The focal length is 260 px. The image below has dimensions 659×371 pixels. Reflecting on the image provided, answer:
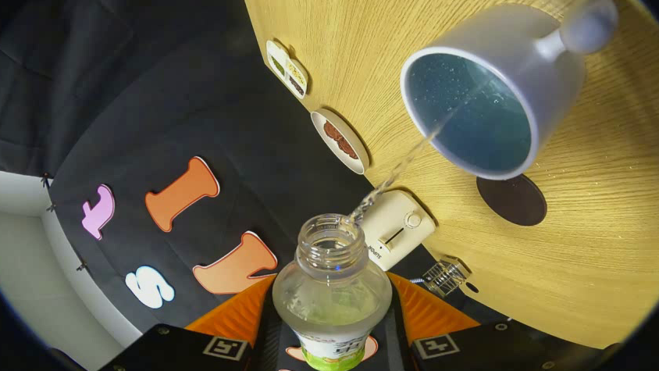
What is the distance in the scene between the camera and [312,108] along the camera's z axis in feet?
2.08

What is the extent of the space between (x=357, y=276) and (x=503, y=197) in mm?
301

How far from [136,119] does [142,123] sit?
55 mm

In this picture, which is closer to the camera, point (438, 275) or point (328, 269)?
point (328, 269)

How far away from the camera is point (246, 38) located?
2.743 ft

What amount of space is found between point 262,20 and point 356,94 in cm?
30.3

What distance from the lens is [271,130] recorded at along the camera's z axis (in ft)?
2.67

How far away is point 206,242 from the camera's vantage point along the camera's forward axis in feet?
2.58

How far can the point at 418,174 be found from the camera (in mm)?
484

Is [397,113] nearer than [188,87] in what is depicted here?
Yes

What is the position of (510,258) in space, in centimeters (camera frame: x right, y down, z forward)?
(36.1, 17.6, 40.0)

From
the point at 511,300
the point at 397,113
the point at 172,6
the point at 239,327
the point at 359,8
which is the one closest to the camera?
the point at 239,327

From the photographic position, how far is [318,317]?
10.2 cm

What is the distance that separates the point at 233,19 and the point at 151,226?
1051mm

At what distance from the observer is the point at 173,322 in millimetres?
767

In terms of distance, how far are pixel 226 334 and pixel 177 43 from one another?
4.219ft

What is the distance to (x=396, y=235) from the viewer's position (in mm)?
483

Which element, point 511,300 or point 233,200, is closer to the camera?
point 511,300

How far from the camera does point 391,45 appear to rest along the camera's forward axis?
0.26m

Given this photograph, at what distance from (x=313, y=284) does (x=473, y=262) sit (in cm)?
63.0

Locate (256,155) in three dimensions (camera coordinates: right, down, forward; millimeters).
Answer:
(-239, -112, 808)

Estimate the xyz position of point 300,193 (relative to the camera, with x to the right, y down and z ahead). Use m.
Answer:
(-0.091, 0.028, 0.793)

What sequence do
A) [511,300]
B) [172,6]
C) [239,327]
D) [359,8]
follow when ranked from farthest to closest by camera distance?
[172,6], [511,300], [359,8], [239,327]
